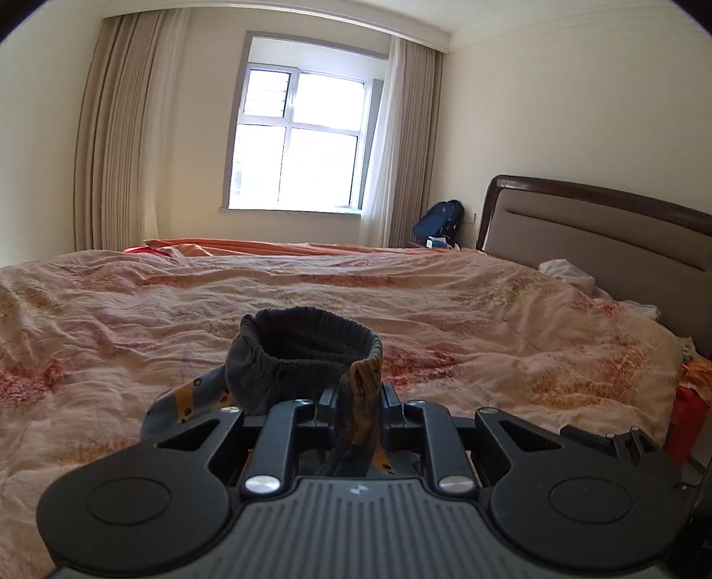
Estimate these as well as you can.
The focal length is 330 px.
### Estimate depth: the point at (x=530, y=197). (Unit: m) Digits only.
1.72

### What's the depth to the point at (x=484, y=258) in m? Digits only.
0.85

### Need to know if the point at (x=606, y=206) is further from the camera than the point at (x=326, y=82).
No

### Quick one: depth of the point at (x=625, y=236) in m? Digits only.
1.15

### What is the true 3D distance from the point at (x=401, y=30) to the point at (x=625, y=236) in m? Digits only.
2.53

